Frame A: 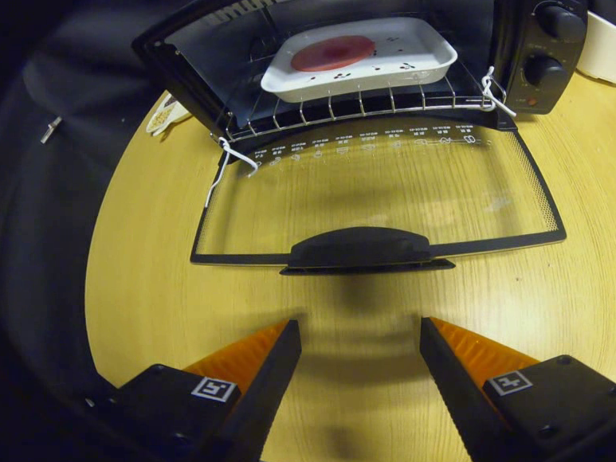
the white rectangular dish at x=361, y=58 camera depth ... 0.174m
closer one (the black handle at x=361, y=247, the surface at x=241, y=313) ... the black handle at x=361, y=247
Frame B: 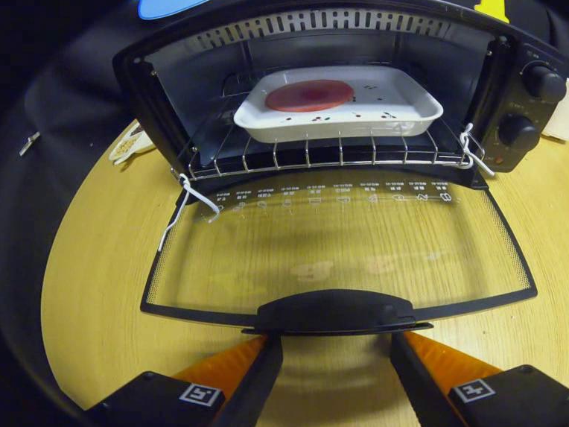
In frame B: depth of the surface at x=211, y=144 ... 0.226m
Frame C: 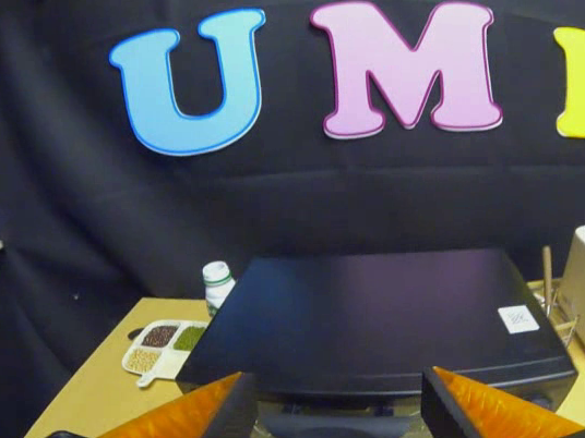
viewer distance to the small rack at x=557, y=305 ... 0.444m
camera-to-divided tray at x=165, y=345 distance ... 0.532m
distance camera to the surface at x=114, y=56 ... 0.678m
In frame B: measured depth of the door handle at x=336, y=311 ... 0.118m
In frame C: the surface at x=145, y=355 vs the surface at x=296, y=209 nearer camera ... the surface at x=145, y=355
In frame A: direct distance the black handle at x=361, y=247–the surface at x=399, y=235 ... 0.026m
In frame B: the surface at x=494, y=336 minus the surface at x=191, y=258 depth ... -0.102m
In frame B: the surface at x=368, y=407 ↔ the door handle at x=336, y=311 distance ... 0.094m
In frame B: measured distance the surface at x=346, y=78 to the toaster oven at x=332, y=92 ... 0.043m
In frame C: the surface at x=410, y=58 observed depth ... 0.635m
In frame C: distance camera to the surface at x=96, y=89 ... 0.712m
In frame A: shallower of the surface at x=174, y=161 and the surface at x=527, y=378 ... the surface at x=527, y=378
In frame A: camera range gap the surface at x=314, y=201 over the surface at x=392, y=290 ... 0.045m
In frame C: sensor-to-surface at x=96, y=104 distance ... 0.726m
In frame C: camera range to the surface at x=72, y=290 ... 0.813m
